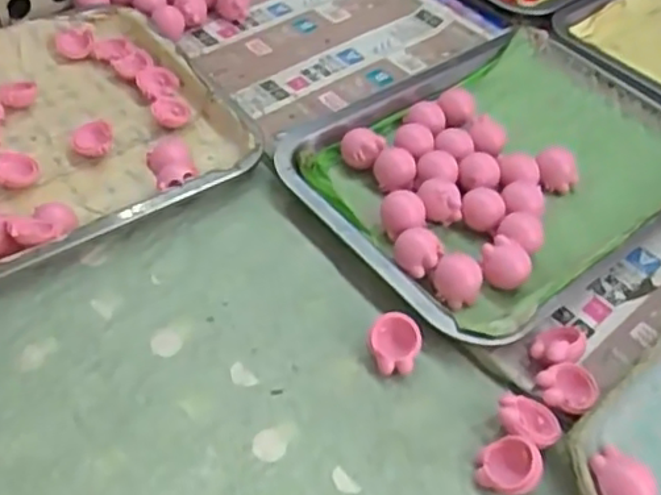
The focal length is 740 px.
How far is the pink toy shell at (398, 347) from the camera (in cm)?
42.4
